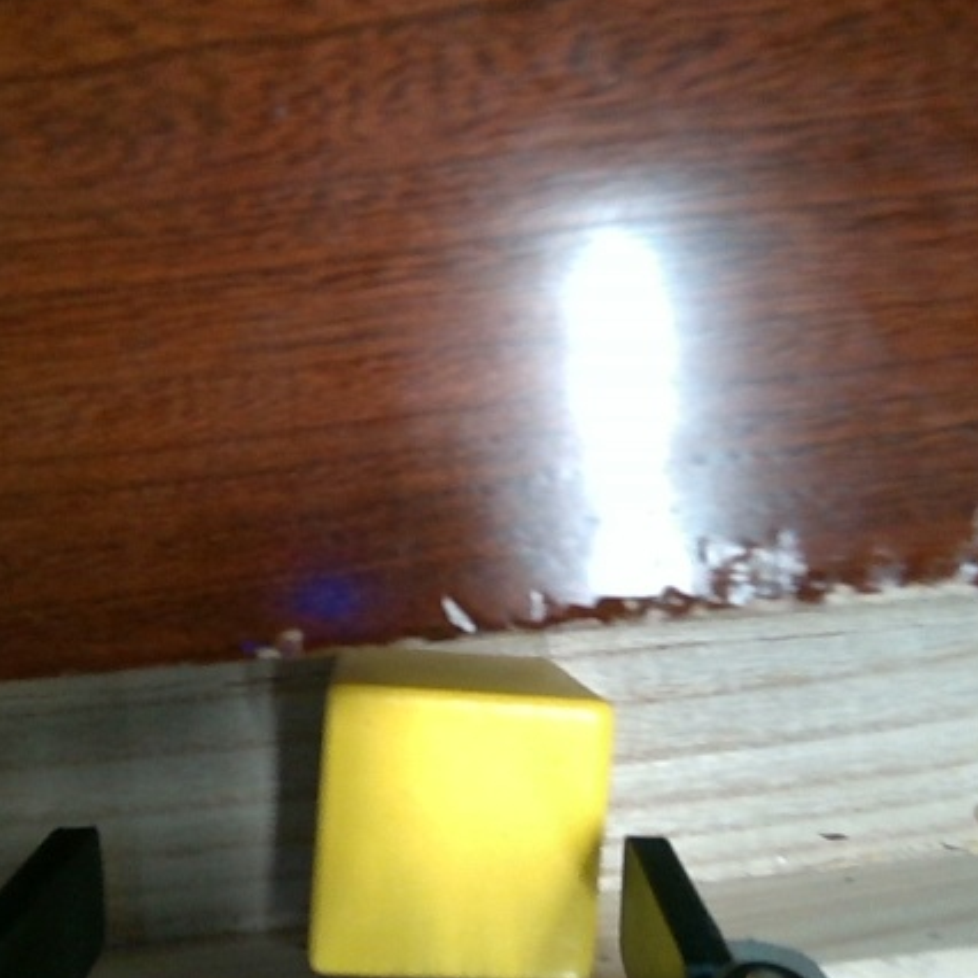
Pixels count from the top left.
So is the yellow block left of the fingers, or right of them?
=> right
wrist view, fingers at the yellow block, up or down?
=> up
